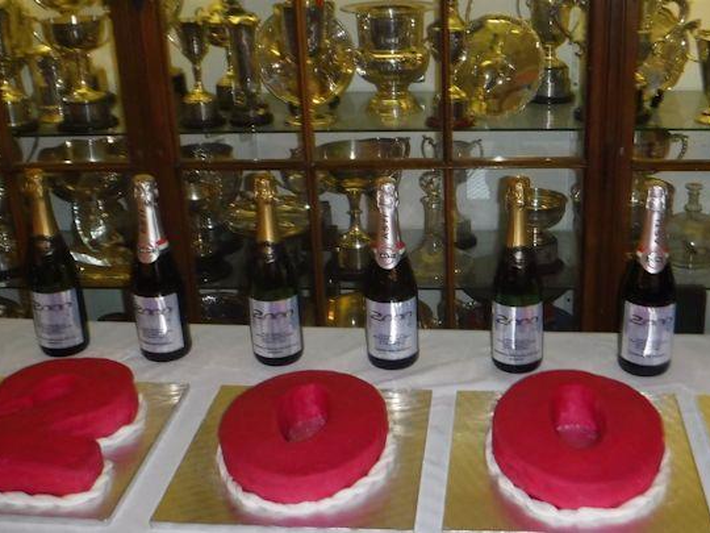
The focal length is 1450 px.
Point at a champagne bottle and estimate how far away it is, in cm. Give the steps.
Pixel: (648, 295)
Endpoints: (643, 375), (656, 180)
Size in the image = √((656 − 643)² + (375 − 180)²) = 195 px
Physical size ≈ 31.1 cm
Depth = focal length × physical size / size in the image = 1450 × 31.1 / 195 = 231.3 cm
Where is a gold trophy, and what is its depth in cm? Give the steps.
Pixel: (95, 208)
Endpoints: (80, 138), (109, 286)
Size in the image = √((109 − 80)² + (286 − 138)²) = 151 px
Physical size ≈ 31.4 cm
Depth = focal length × physical size / size in the image = 1450 × 31.4 / 151 = 301.5 cm
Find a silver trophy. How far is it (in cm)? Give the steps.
Pixel: (211, 209)
Endpoints: (207, 142), (213, 280)
Size in the image = √((213 − 207)² + (280 − 142)²) = 138 px
Physical size ≈ 28.2 cm
Depth = focal length × physical size / size in the image = 1450 × 28.2 / 138 = 296.3 cm
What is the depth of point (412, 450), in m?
2.163
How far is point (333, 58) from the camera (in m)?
2.804
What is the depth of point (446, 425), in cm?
223.1
